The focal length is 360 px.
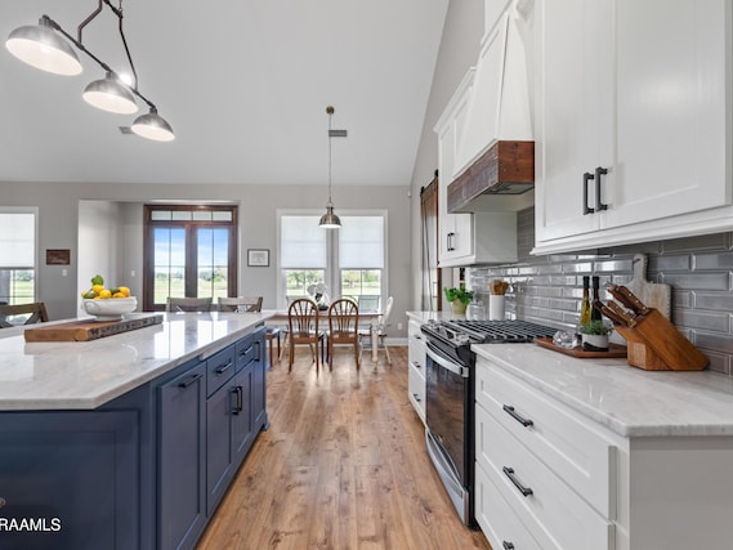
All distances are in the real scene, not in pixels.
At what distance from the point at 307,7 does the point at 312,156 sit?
213cm

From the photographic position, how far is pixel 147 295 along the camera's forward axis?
691 cm

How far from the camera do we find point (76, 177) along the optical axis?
5.95m

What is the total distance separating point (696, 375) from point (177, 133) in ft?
19.7

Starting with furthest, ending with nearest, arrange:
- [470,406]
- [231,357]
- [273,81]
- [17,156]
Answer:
[17,156] > [273,81] > [231,357] > [470,406]

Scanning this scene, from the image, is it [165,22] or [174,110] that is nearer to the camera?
[165,22]

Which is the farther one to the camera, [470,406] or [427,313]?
[427,313]

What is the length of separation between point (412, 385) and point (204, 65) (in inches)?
172

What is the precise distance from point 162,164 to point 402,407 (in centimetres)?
535

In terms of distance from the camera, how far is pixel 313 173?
6019 millimetres

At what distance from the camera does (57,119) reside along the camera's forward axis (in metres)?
4.91

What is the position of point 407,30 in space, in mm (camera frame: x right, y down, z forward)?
(458, -2757, 4041)

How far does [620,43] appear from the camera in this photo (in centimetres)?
108

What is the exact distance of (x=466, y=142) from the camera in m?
2.13

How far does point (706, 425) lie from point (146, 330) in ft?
7.46

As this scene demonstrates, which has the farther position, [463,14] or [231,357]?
[463,14]

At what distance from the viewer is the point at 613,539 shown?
0.79 m

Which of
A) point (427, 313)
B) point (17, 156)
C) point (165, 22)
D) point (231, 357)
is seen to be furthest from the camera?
point (17, 156)

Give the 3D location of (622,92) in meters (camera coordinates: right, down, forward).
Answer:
(0.75, -0.54, 1.07)

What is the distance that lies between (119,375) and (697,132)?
1629mm

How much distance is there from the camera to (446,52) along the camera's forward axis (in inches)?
157

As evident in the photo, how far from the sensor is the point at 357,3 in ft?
12.3

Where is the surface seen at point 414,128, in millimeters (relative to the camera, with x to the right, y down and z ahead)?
(681, -2122, 5188)
